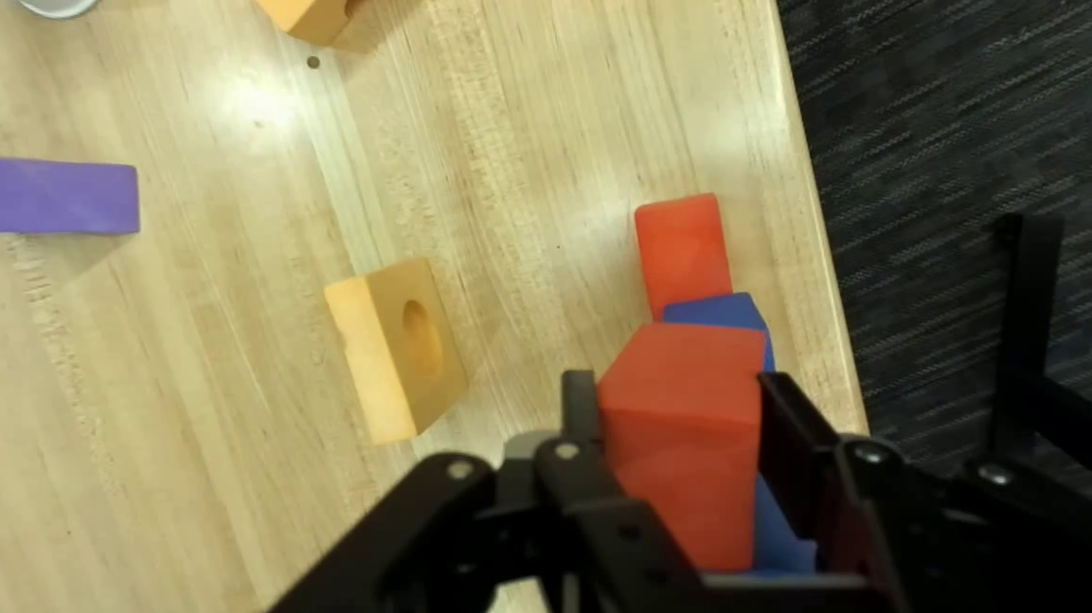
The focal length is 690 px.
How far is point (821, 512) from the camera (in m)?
0.132
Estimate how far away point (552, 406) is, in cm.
37.1
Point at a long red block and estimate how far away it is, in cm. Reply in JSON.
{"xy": [680, 235], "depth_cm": 29.9}
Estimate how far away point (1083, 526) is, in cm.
10.4
